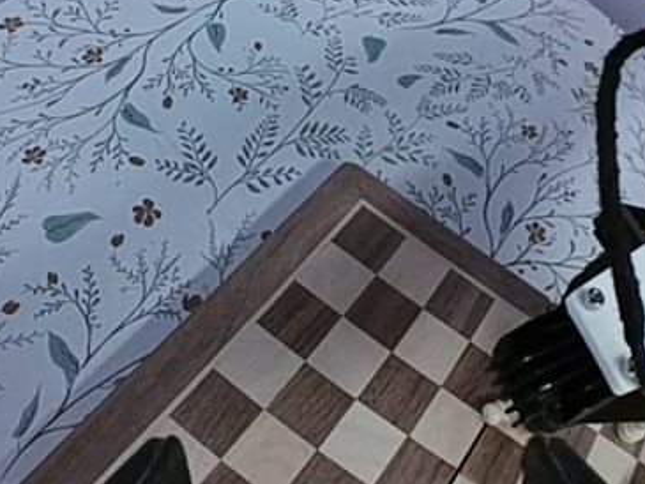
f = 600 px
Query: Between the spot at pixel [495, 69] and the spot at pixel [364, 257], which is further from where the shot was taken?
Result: spot at pixel [495, 69]
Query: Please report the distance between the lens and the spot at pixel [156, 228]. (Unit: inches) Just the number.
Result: 13
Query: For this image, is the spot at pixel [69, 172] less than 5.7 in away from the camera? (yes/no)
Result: no
